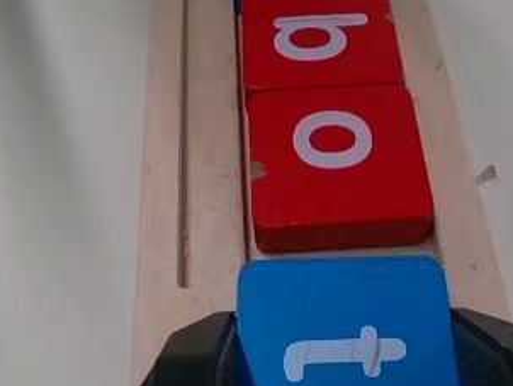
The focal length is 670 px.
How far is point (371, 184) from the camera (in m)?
0.111
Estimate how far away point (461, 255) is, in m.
0.116
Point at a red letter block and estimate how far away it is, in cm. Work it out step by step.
Pixel: (338, 169)
Endpoints: (251, 173), (424, 163)
Size in pixels = sqrt((424 - 251)^2 + (173 - 163)^2) = 173 px
Actual size ≈ 2.9 cm
Distance from the camera = focal length * actual size / size in pixels = 670 * 2.9 / 173 = 11.2 cm
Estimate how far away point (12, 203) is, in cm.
13.4
